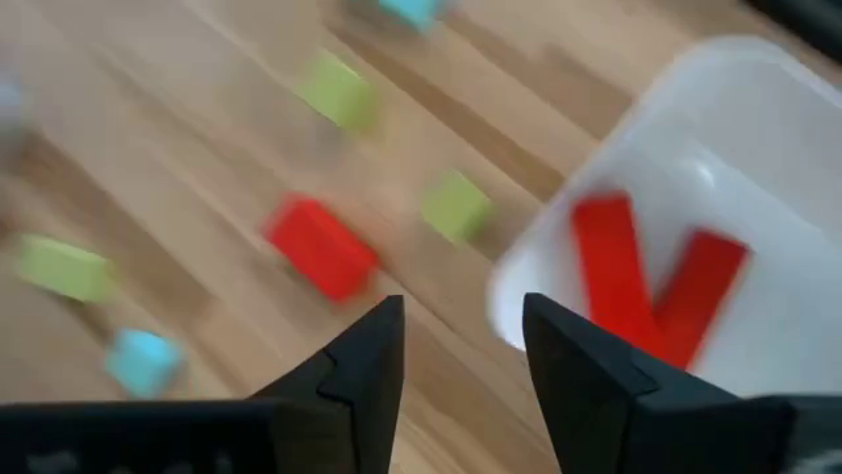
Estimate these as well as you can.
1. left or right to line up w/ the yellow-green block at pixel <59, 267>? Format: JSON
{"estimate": "left"}
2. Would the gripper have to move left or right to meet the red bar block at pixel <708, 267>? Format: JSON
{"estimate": "right"}
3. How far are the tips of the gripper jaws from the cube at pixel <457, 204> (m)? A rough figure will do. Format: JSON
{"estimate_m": 0.12}
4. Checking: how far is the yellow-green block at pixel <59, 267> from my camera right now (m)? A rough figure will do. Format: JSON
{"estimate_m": 0.29}
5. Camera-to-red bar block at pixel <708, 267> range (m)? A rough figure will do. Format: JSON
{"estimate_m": 0.22}
